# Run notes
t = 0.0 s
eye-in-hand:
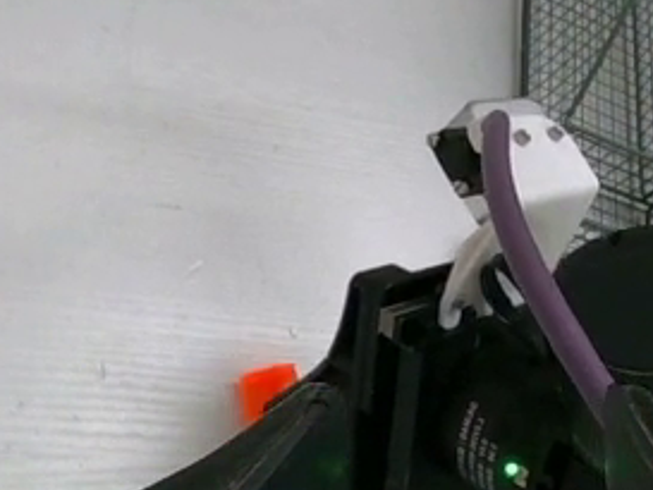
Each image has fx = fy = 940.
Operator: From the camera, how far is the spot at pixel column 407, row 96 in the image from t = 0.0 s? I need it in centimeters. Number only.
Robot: 54.7
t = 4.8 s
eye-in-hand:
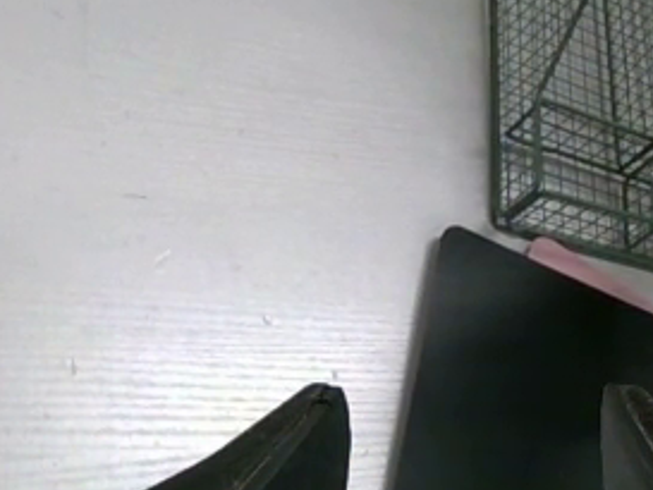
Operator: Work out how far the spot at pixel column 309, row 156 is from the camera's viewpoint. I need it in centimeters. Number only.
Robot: 50.2
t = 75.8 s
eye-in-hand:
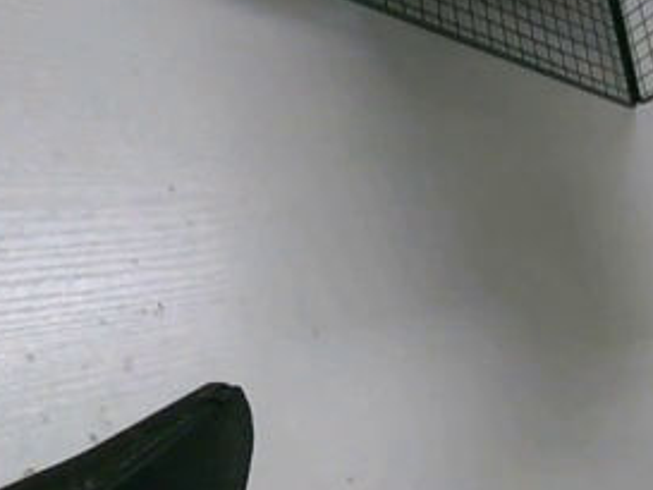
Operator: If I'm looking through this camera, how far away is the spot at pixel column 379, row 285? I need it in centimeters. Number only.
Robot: 42.5
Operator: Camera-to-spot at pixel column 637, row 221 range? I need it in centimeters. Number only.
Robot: 56.3
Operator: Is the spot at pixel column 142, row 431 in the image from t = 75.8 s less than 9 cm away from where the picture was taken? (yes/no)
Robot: no
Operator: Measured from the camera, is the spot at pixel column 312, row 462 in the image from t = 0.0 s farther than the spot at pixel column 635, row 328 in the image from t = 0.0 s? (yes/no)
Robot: no
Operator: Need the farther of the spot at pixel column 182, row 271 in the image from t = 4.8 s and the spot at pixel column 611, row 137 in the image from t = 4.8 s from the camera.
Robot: spot at pixel column 611, row 137 in the image from t = 4.8 s
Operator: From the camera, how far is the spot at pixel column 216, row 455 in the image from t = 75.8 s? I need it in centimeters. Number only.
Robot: 13.6
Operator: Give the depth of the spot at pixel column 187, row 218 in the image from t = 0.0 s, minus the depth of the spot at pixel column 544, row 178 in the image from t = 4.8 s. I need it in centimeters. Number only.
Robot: -8.9
